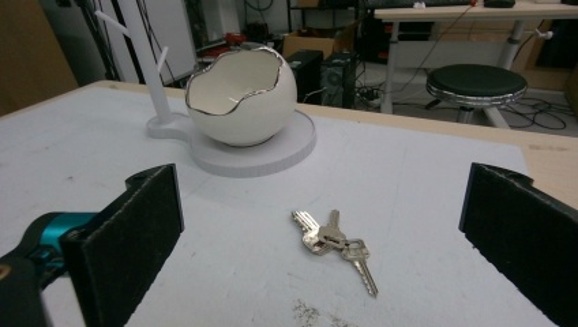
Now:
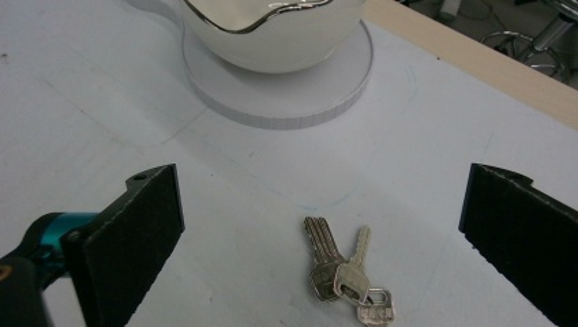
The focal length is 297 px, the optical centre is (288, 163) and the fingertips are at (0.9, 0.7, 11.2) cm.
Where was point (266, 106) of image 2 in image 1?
[250, 162]
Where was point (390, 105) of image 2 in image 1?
[334, 149]
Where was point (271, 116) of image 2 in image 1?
[256, 164]
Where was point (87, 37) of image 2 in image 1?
[126, 158]
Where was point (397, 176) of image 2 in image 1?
[349, 182]
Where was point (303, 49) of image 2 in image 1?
[264, 118]
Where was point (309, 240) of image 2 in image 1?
[297, 225]
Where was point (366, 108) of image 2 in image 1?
[318, 154]
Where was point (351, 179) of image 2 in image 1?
[318, 189]
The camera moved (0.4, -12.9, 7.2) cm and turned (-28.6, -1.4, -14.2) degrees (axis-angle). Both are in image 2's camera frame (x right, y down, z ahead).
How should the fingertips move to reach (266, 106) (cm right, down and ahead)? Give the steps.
Same point in image 1: (250, 162)
Lens distortion: small
Corrected for the turn = (250, 162) rotated by (28.6, 1.4, 14.2) degrees = (274, -9)
Disparity in y = -9 - 106 = -115 px
Pixels from centre = -9 - 163 = -172 px
Depth = (focal length × move down - pixels from centre × move ahead) / disparity = (297 × (-12.9) - (-172) × 7.2) / (-115) = (-3831.3 - (-1238.4)) / (-115) = -2592.9 / (-115) = 22.5 cm
Right of the camera = (x - centre x) × depth / focal length = (266 - 288) × 22.5 / 297 = -1.7 cm
Down from the camera = (y - centre y) × depth / focal length = (106 - 163) × 22.5 / 297 = -4.3 cm
Offset = (right, down, depth) - fingertips = (-1.7, -4.3, 22.5) - (0.9, 0.7, 11.2) = (-2.6, -5.0, 11.3) cm
Is that point where the fingertips would close? no
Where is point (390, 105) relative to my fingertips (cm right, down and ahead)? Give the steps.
Same point in image 1: (334, 149)
Lens distortion: small
Corrected for the turn = (334, 149) rotated by (28.6, 1.4, 14.2) degrees = (372, 0)
Disparity in y = 0 - 105 = -105 px
Pixels from centre = 0 - 163 = -163 px
Depth = (focal length × move down - pixels from centre × move ahead) / disparity = (297 × (-12.9) - (-163) × 7.2) / (-105) = (-3831.3 - (-1173.6)) / (-105) = -2657.7 / (-105) = 25.3 cm
Right of the camera = (x - centre x) × depth / focal length = (390 - 288) × 25.3 / 297 = 8.7 cm
Down from the camera = (y - centre y) × depth / focal length = (105 - 163) × 25.3 / 297 = -4.9 cm
Offset = (right, down, depth) - fingertips = (8.7, -4.9, 25.3) - (0.9, 0.7, 11.2) = (7.8, -5.6, 14.1) cm
Is that point where the fingertips would close? no
